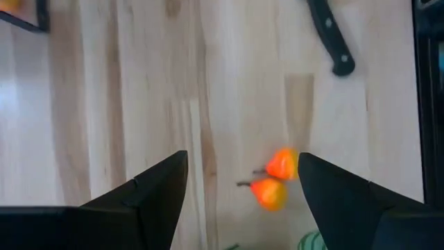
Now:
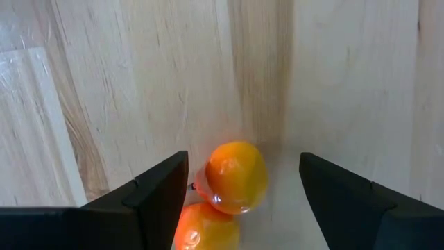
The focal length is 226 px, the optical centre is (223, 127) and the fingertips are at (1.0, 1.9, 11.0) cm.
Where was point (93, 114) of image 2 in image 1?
[215, 132]
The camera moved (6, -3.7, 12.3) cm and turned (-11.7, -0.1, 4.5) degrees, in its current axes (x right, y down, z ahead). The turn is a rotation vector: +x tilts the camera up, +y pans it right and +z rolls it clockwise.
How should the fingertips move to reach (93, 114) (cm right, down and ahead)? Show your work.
Match in image 1: (215, 132)
Lens distortion: small
Without the rotation = (215, 132) rotated by (11.7, 0.1, -4.5) degrees = (214, 86)
Disparity in x = 214 − 93 = 121 px
Pixels from centre = 214 − 223 = -9 px
Depth = (focal length × move right − pixels from centre × move ahead) ÷ disparity = (226 × 6 − (-9) × 12.3) ÷ 121 = (1356 − (-110.7)) ÷ 121 = 1466.7 ÷ 121 = 12.1 cm
Right of the camera = (x − centre x) × depth ÷ focal length = (93 − 223) × 12.1 ÷ 226 = -7.0 cm
Down from the camera = (y − centre y) × depth ÷ focal length = (114 − 127) × 12.1 ÷ 226 = -0.7 cm
From the fingertips = (right, down, depth) − fingertips = (-7.0, -0.7, 12.1) − (1.0, 1.9, 11.0) = (-8.0, -2.6, 1.1) cm
Is that point where the fingertips would close? no
